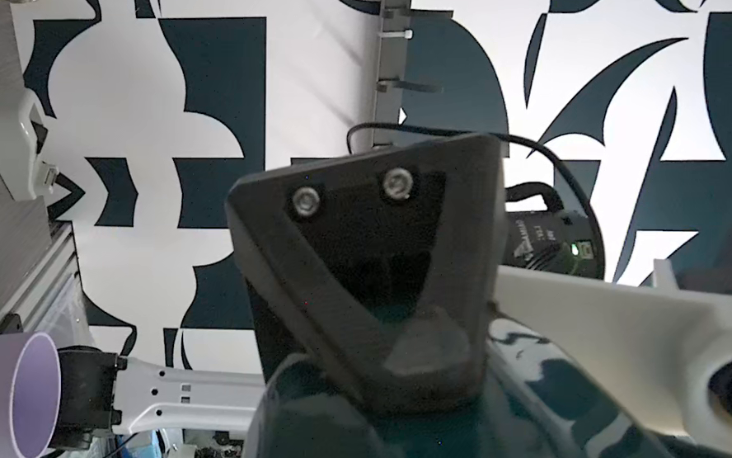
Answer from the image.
Need depth of point (299, 110) from the camera. No need to be exact. -> Around 729 mm
How far from the camera would you say point (613, 148) is? No need to be exact. -> Around 822 mm
depth from camera for point (311, 1)
No need to be exact. -> Around 688 mm
Is point (713, 252) in front of point (449, 144), as seen from the camera? -> No
What is the distance between the camera and point (706, 320)? No need to be exact. -> Around 156 mm
